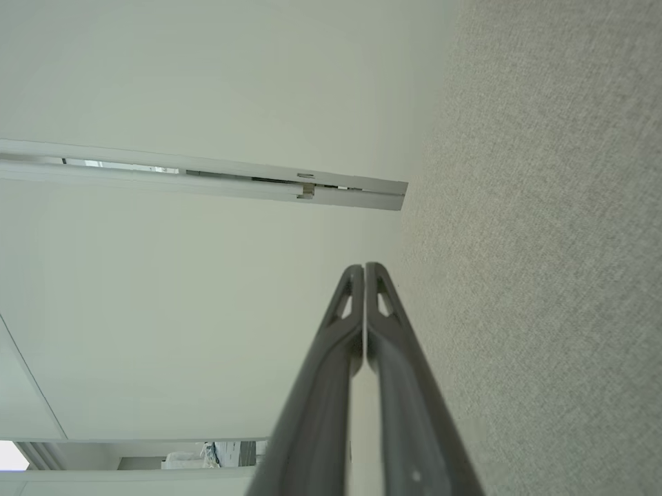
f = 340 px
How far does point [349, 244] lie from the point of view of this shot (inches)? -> Point [349, 244] appears at a camera distance of 34 inches.
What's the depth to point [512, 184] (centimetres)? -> The distance from the camera to point [512, 184] is 21 centimetres.
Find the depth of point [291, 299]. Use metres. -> The camera is separated from point [291, 299] by 0.94 metres.
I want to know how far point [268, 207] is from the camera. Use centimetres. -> Relative to the camera, point [268, 207] sits at a depth of 79 centimetres.
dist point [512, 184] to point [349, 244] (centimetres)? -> Measured point to point, point [512, 184] and point [349, 244] are 65 centimetres apart.
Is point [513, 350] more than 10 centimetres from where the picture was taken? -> Yes
